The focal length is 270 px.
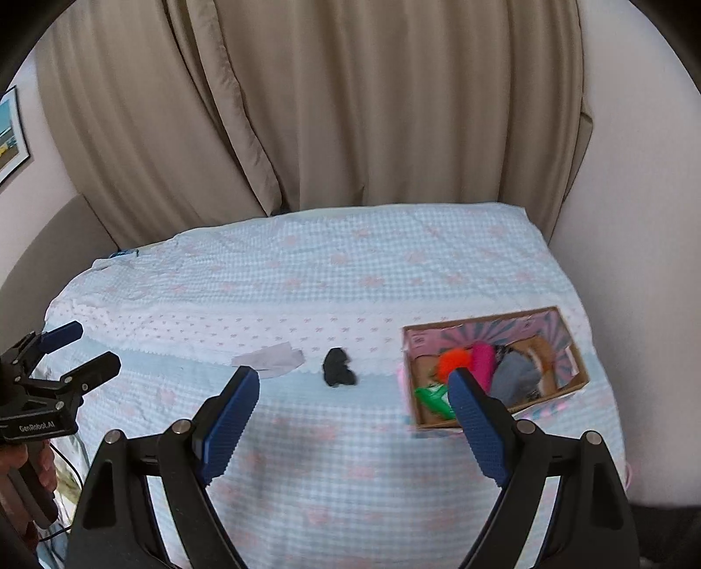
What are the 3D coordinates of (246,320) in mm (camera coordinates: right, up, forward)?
(-251, -49, 606)

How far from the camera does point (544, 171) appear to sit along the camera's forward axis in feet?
2.154

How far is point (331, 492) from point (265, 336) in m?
0.353

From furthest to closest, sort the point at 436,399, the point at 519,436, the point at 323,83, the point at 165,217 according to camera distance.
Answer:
1. the point at 165,217
2. the point at 323,83
3. the point at 436,399
4. the point at 519,436

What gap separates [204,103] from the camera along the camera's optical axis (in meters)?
0.575

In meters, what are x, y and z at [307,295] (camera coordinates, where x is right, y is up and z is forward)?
(-0.103, 0.010, 0.625)

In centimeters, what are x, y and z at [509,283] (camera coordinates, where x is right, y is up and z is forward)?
(37.6, 3.9, 56.5)

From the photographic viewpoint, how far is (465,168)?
73.5 centimetres

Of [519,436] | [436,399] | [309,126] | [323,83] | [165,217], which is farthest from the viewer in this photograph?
[165,217]

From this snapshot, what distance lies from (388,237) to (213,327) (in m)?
0.502

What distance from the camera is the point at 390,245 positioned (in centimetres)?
67.6

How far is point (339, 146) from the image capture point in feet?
2.382

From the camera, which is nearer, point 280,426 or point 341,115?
point 280,426

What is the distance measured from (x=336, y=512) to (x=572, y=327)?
61.1 centimetres

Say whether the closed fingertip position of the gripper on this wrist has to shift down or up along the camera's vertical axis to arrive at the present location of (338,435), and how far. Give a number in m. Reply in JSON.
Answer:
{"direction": "down", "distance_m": 0.195}

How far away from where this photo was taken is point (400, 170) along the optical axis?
2.572 feet

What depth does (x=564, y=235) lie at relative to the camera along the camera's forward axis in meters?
0.694

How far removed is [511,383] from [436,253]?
1.275 ft

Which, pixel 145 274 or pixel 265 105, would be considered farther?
pixel 145 274

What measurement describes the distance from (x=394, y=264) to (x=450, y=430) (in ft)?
1.361

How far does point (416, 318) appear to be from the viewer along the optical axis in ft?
1.801

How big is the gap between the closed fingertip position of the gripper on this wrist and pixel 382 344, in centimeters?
40.2

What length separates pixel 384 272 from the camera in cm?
63.3

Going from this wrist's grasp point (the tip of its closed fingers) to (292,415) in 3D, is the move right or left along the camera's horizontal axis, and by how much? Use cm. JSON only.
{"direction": "left", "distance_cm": 10.9}

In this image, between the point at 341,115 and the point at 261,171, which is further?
the point at 261,171

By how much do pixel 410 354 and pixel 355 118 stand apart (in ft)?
2.296

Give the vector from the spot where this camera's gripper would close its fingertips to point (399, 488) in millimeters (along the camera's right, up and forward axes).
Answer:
(74, -260, 212)
